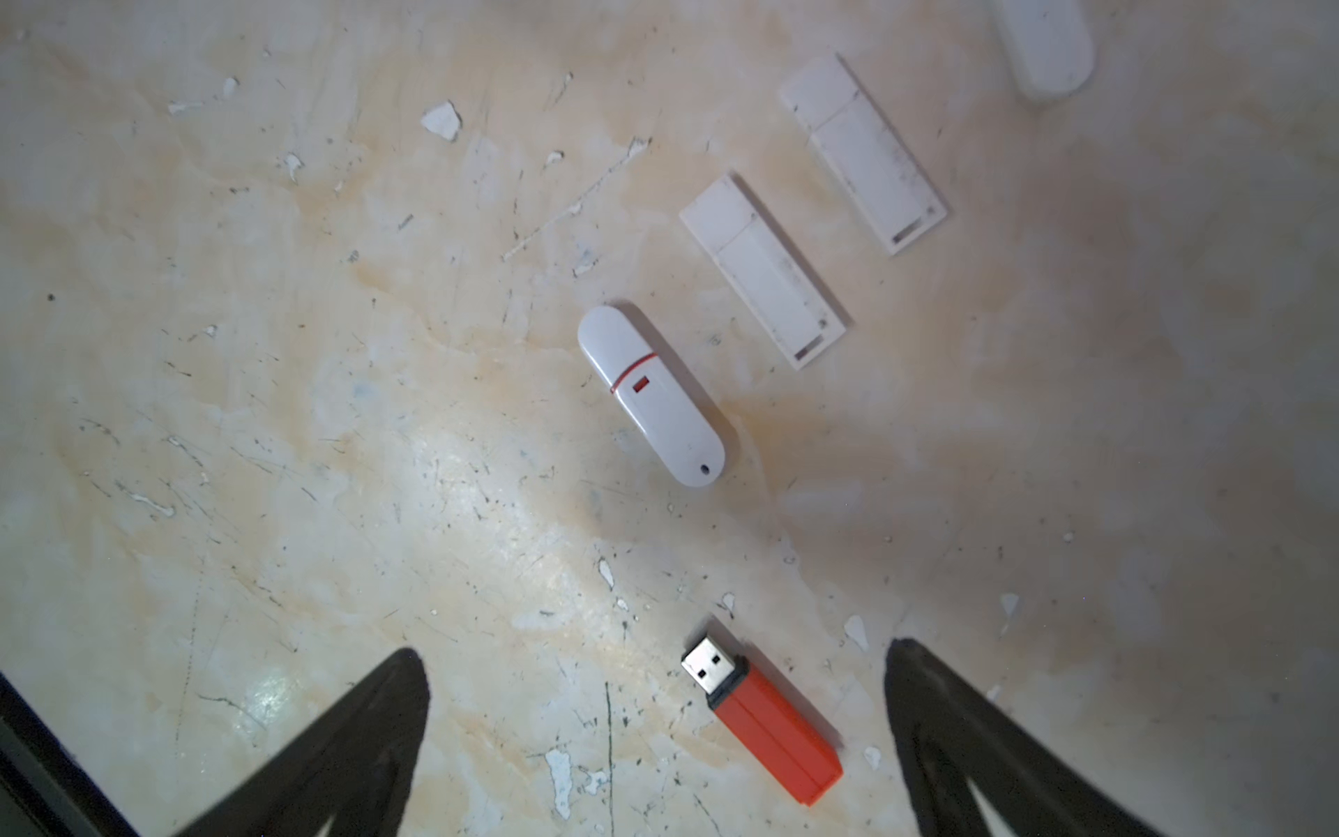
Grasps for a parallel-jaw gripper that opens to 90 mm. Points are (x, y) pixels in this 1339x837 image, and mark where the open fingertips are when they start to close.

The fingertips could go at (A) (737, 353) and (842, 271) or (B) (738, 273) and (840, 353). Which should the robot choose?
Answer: A

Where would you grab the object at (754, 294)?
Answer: [[708, 322], [815, 229]]

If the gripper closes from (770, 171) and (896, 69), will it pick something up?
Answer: Yes

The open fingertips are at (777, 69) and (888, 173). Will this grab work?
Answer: No

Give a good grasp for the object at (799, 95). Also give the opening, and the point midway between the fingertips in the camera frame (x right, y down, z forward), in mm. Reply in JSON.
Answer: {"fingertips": [[794, 200], [917, 112]], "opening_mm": 41, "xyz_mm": [59, -67, 138]}

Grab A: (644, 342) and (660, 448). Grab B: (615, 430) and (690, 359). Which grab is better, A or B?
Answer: B

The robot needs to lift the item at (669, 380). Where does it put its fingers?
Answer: [[605, 438], [702, 350]]

